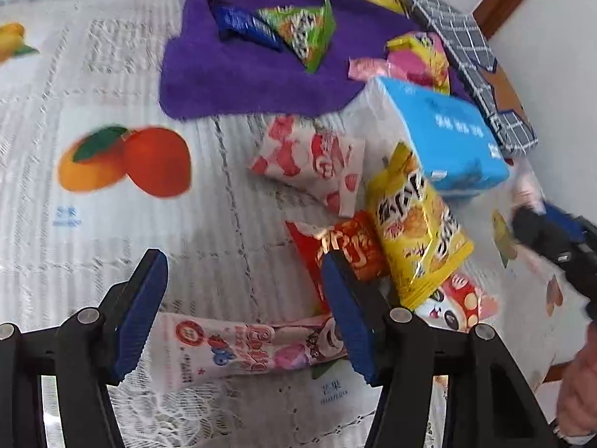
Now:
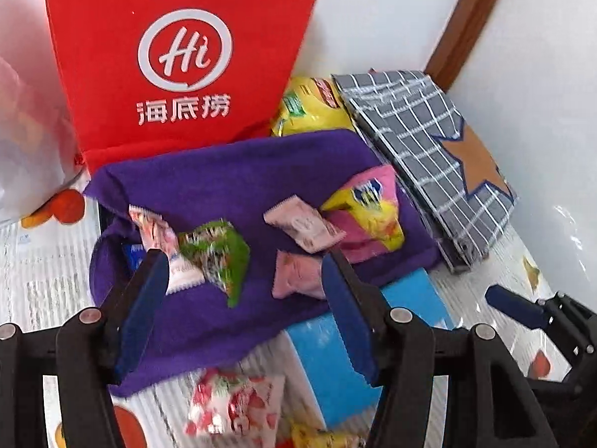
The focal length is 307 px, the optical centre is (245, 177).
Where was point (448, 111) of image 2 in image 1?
[485, 47]
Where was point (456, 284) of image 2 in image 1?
hidden
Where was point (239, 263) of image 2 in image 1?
[327, 31]
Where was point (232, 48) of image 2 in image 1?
out of view
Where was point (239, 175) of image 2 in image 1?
hidden
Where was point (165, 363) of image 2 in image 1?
[254, 68]
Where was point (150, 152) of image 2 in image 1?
out of view
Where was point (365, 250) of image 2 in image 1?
hidden
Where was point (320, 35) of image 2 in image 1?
out of view
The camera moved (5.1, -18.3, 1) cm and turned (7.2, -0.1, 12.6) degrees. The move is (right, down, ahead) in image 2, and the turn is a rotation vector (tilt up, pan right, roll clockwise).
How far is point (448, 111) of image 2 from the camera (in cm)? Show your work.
Same point in image 1: (485, 47)
Lens distortion: too large to triangulate
Estimated depth ≈ 45.3 cm
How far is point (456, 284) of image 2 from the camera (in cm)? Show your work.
Same point in image 1: hidden, so can't triangulate
Estimated depth ≈ 30.1 cm
